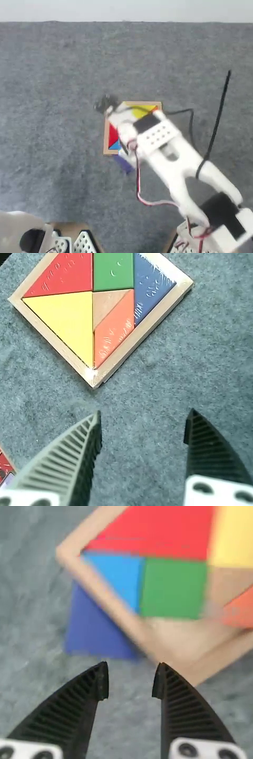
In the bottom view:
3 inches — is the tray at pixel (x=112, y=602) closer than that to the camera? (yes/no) no
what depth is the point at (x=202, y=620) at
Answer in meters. approximately 0.154 meters
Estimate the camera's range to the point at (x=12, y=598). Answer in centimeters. approximately 14.8 centimeters
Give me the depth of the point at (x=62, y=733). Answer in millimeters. approximately 82 millimeters
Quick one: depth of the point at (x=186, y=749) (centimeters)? approximately 7.6 centimeters
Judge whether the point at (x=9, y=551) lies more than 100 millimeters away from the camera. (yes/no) yes
